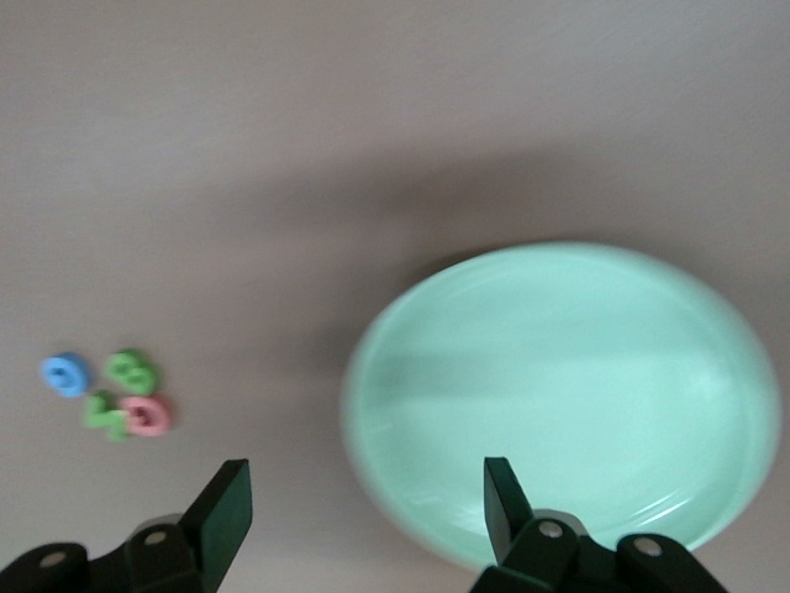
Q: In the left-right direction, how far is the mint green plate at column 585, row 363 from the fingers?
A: 10.7 centimetres to the right
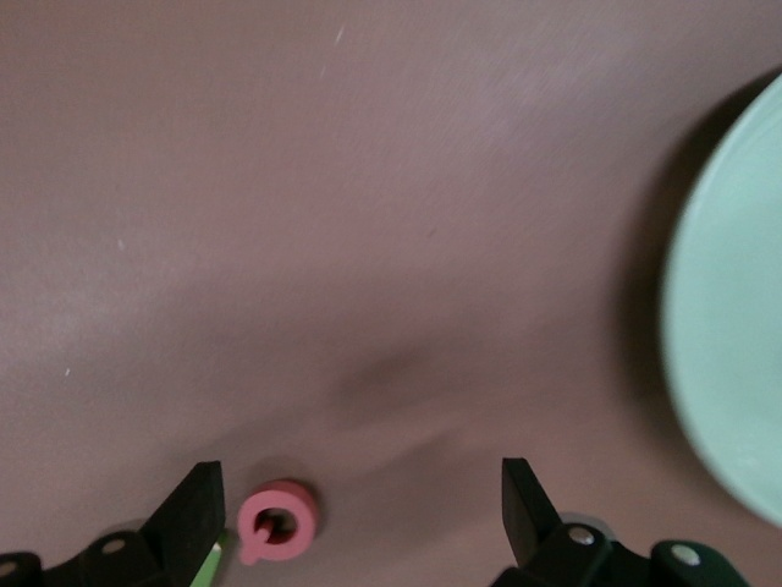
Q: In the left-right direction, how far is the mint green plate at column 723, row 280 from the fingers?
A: 14.1 centimetres to the right
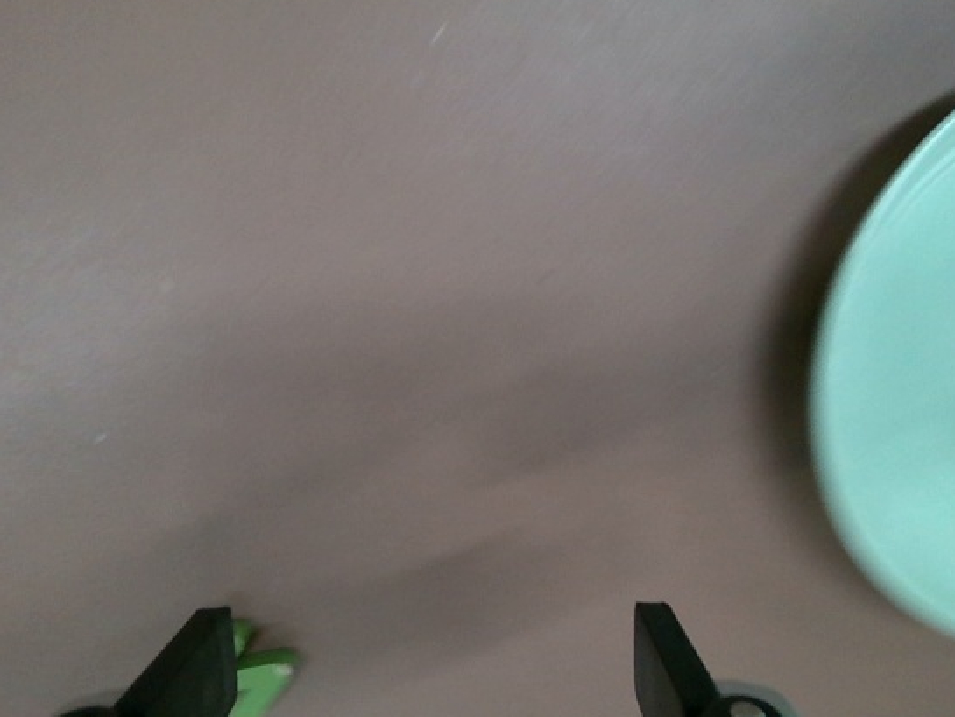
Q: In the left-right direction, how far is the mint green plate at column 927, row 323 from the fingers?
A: 15.8 centimetres to the right
